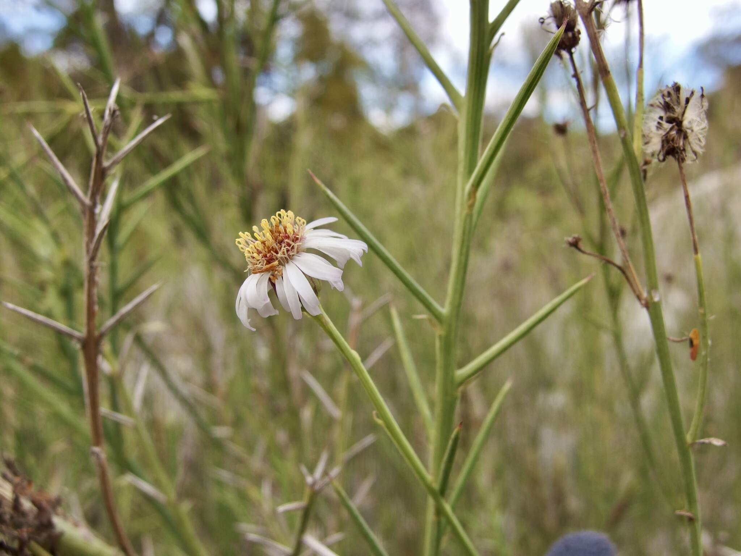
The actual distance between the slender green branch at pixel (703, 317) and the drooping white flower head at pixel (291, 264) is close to 0.049 metres.
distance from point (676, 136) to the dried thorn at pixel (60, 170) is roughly 0.078 metres
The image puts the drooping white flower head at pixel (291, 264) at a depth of 0.074 metres.
